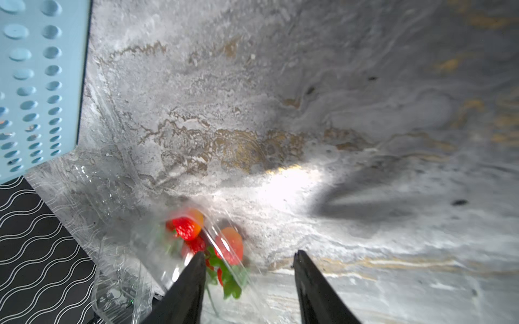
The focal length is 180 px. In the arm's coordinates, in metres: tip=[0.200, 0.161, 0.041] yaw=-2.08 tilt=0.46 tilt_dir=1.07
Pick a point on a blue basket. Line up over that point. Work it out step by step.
Blue basket: at (44, 37)
Going straight down, the gripper lands at: (278, 216)
Gap right in the picture: about -0.151 m
Gap up in the picture: about 0.100 m
Picture right, in the arm's axes = (cos(yaw), sin(yaw)) = (cos(-2.08), sin(-2.08)) = (-0.487, -0.873)
Picture up, in the arm's axes = (-sin(yaw), cos(yaw)) = (0.873, -0.487)
Move = gap right * picture right + gap up * picture up = -0.151 * (-0.487, -0.873) + 0.100 * (0.873, -0.487) = (0.161, 0.083) m
Target = tip + move = (0.200, 0.161) + (0.161, 0.083) = (0.361, 0.244) m
Distance to move = sqrt(0.161^2 + 0.083^2) = 0.181 m
Lined up already (within 0.02 m)? 0.181 >= 0.02, so no
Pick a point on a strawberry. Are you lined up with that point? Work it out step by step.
Strawberry: at (229, 235)
Going straight down, the gripper lands at: (278, 216)
Gap right in the picture: about -0.041 m
Gap up in the picture: about -0.037 m
Picture right, in the arm's axes = (cos(yaw), sin(yaw)) = (cos(-2.08), sin(-2.08)) = (-0.487, -0.873)
Picture up, in the arm's axes = (-sin(yaw), cos(yaw)) = (0.873, -0.487)
Move = gap right * picture right + gap up * picture up = -0.041 * (-0.487, -0.873) + (-0.037) * (0.873, -0.487) = (-0.012, 0.054) m
Target = tip + move = (0.200, 0.161) + (-0.012, 0.054) = (0.188, 0.215) m
Distance to move = sqrt((-0.012)^2 + 0.054^2) = 0.055 m
Lined up (within 0.02 m)? 0.055 >= 0.02, so no
